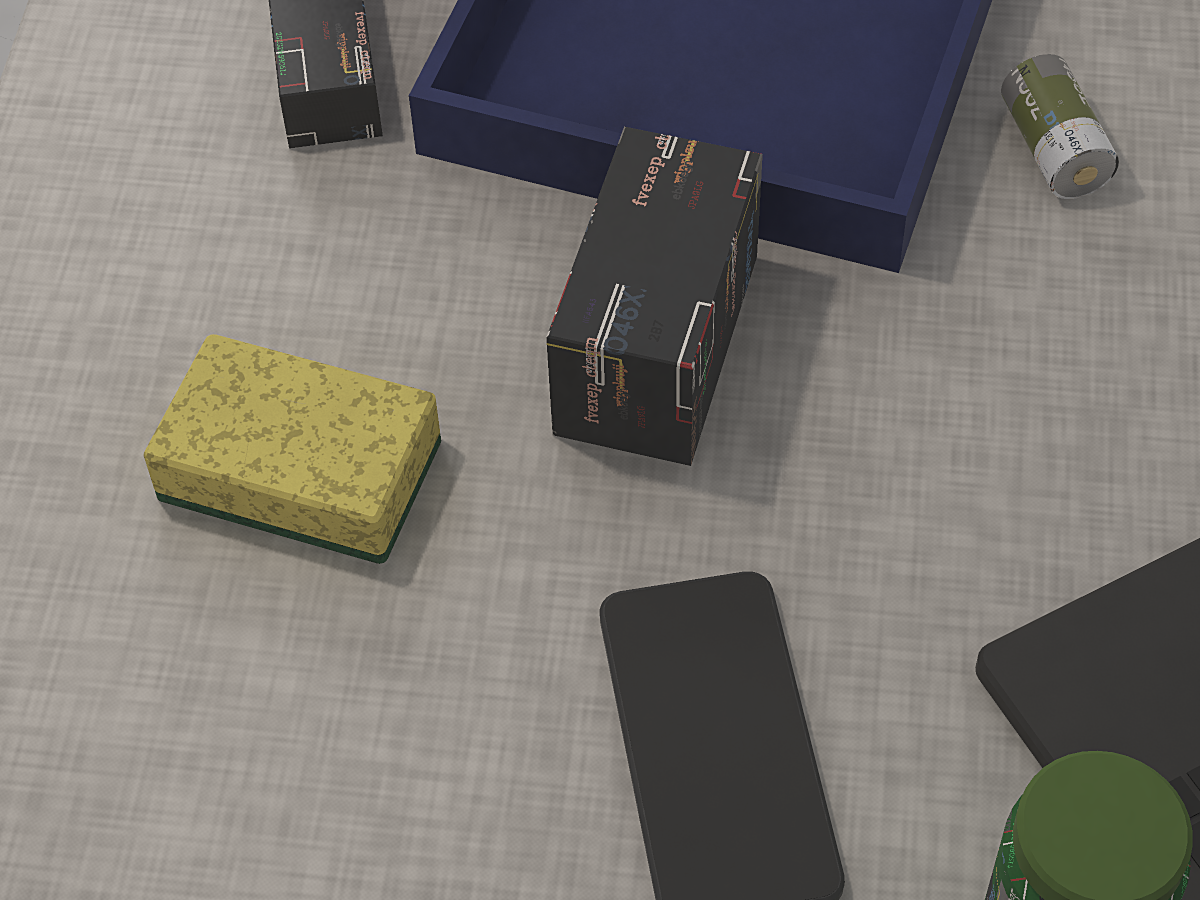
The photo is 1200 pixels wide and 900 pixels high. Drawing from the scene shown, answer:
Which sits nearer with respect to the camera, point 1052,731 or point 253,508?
point 1052,731

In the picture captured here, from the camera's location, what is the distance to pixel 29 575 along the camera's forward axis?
0.986 m

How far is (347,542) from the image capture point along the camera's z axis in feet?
3.211

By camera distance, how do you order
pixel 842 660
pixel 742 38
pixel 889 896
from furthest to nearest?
pixel 742 38
pixel 842 660
pixel 889 896

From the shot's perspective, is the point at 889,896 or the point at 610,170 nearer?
the point at 889,896

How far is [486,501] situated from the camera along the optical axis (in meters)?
1.002

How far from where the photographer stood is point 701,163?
101.2cm

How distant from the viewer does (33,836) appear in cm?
91.9

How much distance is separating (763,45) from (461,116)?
16.1cm

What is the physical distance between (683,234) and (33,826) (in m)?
0.353

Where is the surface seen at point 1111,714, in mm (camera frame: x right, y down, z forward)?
(199, 103, 926)

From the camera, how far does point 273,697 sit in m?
0.952

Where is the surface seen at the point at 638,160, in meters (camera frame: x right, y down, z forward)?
(0.016, -0.123, 1.014)

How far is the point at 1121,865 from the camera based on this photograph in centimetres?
78.3

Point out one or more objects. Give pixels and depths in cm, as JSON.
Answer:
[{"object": "sponge", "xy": [294, 448], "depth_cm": 97.8}, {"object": "battery", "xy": [1059, 126], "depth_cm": 107.3}]

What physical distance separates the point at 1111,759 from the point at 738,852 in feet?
0.529

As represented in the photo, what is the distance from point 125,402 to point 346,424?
0.114m

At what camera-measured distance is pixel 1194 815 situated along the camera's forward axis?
90.1 centimetres
